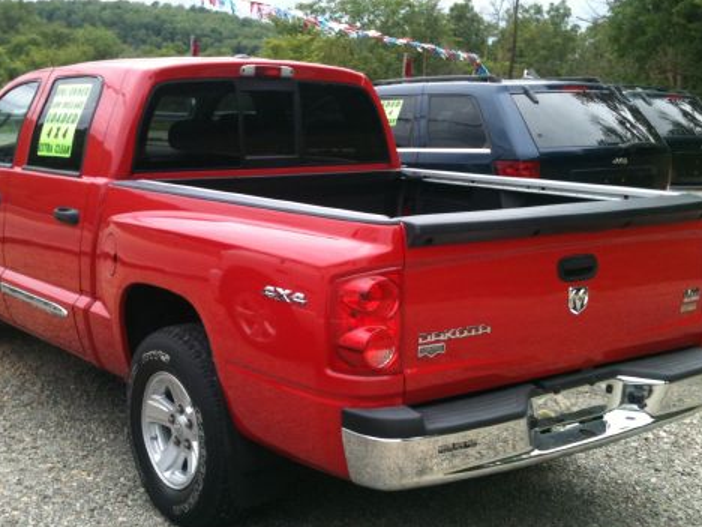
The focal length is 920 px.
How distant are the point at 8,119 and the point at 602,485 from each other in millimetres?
3550

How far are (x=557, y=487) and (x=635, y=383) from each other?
0.92 meters

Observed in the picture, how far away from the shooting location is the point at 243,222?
318 centimetres

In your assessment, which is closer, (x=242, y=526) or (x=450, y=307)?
(x=450, y=307)

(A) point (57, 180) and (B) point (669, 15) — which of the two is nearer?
(A) point (57, 180)

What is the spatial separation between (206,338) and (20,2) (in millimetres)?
60045

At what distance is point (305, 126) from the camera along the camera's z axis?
4666mm

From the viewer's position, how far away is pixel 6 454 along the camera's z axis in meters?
4.12

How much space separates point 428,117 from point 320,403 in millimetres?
5444

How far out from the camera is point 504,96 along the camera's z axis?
7251 mm

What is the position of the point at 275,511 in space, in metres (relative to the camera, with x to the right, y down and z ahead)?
(-0.30, 0.99, 3.66)

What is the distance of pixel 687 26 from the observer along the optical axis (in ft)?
79.3

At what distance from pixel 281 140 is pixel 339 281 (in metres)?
2.02

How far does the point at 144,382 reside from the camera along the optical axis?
3.60 m

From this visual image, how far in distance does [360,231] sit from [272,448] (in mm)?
828

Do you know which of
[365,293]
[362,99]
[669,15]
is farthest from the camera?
[669,15]

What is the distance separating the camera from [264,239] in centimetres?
302

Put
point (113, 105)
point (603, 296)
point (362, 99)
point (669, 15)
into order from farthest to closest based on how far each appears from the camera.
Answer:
point (669, 15), point (362, 99), point (113, 105), point (603, 296)

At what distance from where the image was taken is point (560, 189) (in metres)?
4.14

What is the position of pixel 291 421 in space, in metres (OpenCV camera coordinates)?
(-0.19, 0.50, 2.91)

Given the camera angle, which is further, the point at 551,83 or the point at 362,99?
the point at 551,83

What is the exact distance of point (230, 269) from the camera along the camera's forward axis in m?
3.09

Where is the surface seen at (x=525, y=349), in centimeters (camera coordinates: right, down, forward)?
(56, 28, 300)
